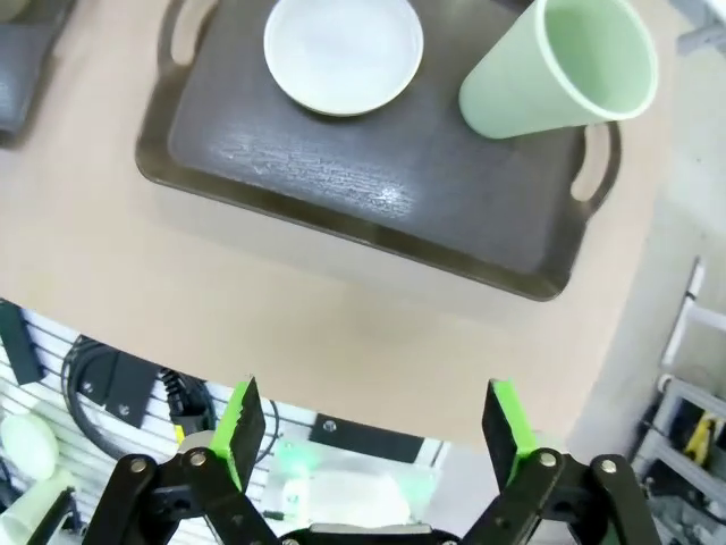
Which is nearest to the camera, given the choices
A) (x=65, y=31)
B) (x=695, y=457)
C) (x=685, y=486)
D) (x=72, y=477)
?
(x=65, y=31)

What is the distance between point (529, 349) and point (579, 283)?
0.276 ft

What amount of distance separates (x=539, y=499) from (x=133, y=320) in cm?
36.0

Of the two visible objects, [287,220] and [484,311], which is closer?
[287,220]

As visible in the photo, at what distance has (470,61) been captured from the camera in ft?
1.048

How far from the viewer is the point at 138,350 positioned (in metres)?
0.341

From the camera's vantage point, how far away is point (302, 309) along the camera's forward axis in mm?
350

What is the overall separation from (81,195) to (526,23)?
1.237 ft

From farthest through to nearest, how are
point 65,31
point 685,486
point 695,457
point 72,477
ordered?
point 695,457 > point 685,486 > point 72,477 > point 65,31

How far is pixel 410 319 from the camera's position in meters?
0.362

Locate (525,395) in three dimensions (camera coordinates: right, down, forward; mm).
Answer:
(167, 116, 388)

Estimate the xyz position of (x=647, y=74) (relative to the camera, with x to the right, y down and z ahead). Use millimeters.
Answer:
(169, -124, 180)

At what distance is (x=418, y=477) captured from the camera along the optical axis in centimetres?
54.8

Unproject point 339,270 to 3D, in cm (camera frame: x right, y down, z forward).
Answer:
(-2.0, -1.0, 34.8)

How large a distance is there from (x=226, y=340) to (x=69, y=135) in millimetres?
249

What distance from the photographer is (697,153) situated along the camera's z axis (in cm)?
137.0

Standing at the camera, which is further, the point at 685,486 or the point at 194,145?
the point at 685,486

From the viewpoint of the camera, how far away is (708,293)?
1505 mm

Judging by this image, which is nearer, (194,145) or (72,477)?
(194,145)

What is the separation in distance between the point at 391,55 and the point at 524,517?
325mm

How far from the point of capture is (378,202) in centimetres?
33.4

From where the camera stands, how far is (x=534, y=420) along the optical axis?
395 mm

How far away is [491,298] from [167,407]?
433 mm
